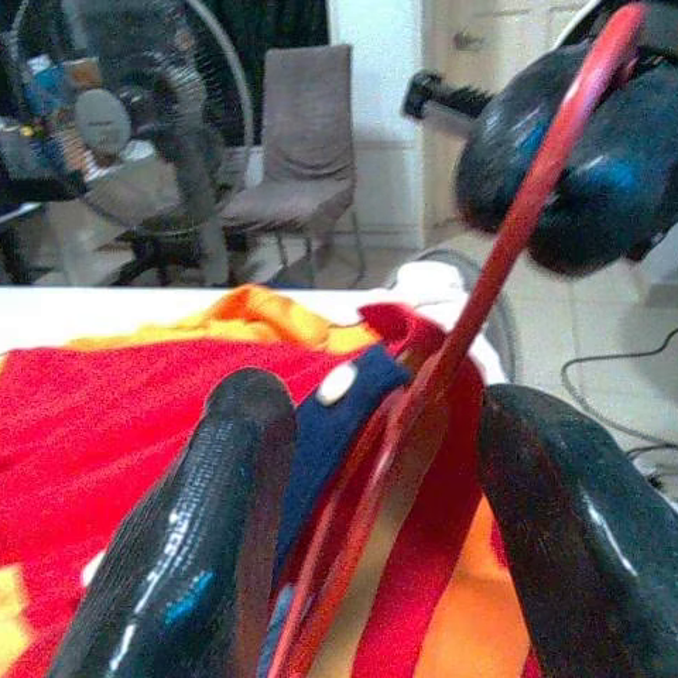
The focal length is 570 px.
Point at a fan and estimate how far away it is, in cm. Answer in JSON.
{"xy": [134, 98], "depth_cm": 91.0}
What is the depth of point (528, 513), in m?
0.078
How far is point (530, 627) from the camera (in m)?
0.076
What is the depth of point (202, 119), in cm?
98.0
